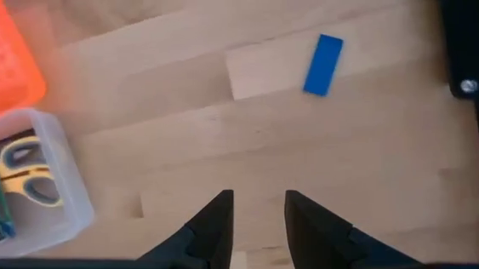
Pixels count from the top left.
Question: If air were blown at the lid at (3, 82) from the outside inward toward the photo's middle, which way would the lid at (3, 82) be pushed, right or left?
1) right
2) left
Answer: 1

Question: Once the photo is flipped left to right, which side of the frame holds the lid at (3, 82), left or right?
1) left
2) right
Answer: 2

